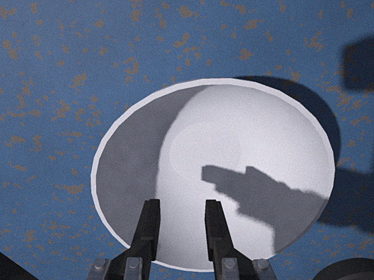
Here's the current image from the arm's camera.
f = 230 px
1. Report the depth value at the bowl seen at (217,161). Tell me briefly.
Roughly 20.1cm from the viewpoint.
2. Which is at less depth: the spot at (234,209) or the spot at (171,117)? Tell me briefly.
The closer one is the spot at (171,117).
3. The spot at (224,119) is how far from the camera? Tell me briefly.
18.3cm.
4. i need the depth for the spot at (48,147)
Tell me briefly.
Maybe 19.8cm.
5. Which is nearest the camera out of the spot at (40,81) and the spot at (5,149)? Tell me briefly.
Pretty sure it's the spot at (40,81).
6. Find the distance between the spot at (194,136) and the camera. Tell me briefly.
19.1cm, roughly.
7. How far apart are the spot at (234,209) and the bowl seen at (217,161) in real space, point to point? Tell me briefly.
My estimate is 4.8cm.
